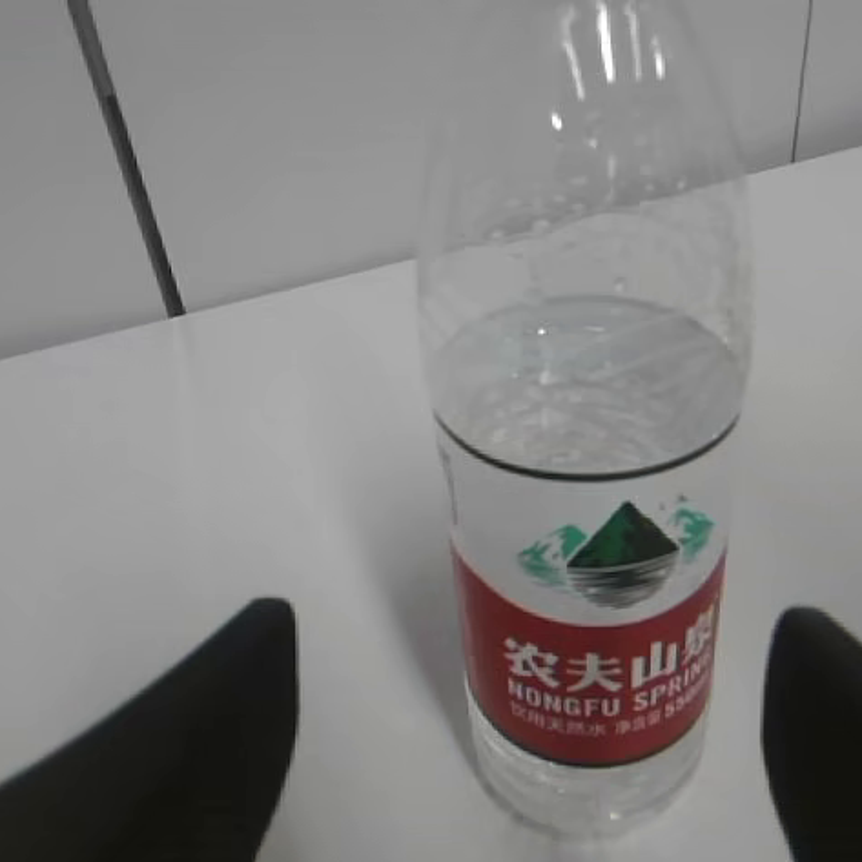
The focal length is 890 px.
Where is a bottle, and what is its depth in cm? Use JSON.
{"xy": [585, 254], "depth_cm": 50.0}
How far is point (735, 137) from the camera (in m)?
0.58
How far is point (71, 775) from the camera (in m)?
0.07
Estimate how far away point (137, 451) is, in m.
0.37
